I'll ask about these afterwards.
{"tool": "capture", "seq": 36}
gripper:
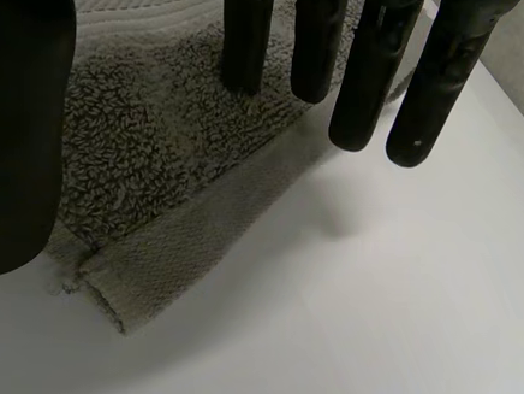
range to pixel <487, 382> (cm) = 17.8
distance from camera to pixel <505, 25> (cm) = 59.8
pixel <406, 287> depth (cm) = 17.7
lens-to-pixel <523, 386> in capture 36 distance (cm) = 19.2
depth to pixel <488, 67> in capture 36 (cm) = 61.4
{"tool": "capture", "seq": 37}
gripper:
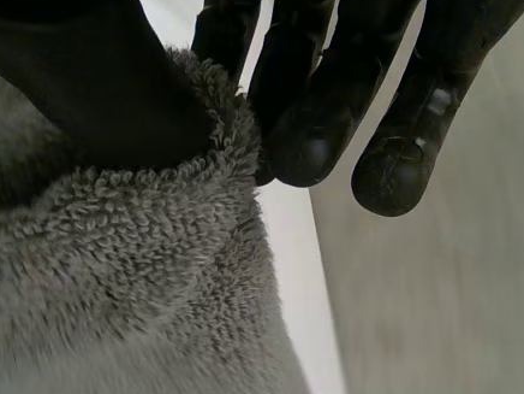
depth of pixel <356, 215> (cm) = 65.4
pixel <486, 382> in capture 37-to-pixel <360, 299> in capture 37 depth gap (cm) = 8.5
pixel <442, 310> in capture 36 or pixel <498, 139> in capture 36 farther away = pixel <498, 139> in capture 36
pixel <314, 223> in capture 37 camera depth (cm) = 67.0
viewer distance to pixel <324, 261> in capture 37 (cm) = 65.7
